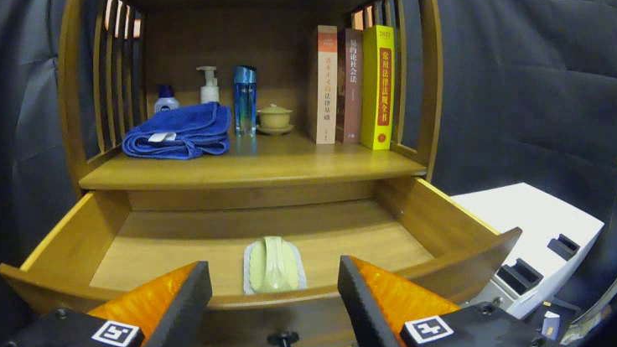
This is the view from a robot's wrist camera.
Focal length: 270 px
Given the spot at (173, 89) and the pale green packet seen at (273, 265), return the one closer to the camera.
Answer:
The pale green packet seen at (273, 265) is the nearer one.
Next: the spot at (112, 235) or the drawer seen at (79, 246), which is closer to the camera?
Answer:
The drawer seen at (79, 246), I think.
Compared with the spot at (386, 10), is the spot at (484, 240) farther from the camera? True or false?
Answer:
false
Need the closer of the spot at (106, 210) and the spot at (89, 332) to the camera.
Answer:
The spot at (89, 332).
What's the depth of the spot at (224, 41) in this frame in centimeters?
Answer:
Roughly 58.2 cm.
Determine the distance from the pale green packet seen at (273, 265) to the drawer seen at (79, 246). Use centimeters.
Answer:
Just about 25.9 cm.
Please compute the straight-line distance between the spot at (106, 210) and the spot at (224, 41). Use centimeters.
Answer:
Approximately 52.1 cm.
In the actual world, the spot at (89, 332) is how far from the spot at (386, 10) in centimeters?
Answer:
It comes to 64.3 cm.
